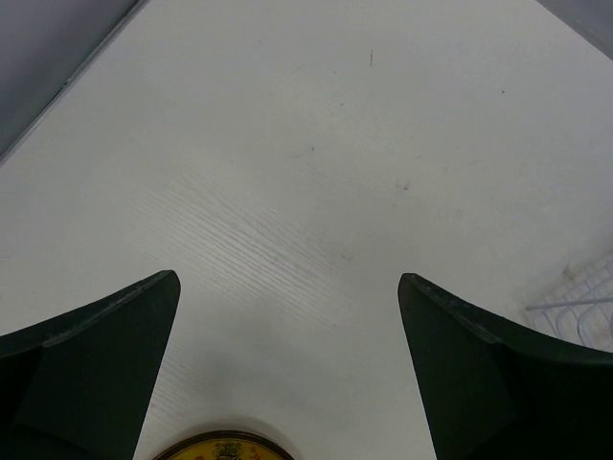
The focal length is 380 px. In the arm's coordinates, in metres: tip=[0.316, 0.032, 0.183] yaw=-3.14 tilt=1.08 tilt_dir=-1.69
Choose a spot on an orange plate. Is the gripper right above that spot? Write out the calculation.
Orange plate: pixel (215, 445)
Where the gripper would land: (250, 292)
Gap right in the picture ≈ -0.023 m
Gap up in the picture ≈ -0.117 m
Picture right, in the arm's axes = (cos(yaw), sin(yaw)) = (cos(-3.14), sin(-3.14)) = (-1.000, -0.002)
Picture up, in the arm's axes = (-sin(yaw), cos(yaw)) = (0.002, -1.000)
Move = gap right · picture right + gap up · picture up = -0.023 · (-1.000, -0.002) + (-0.117) · (0.002, -1.000) = (0.023, 0.117) m
New position = tip + move = (0.316, 0.032) + (0.023, 0.117) = (0.339, 0.149) m
Length of the move = √(0.023² + 0.117²) = 0.119 m
Lined up (within 0.02 m)? 0.119 ≥ 0.02, so no
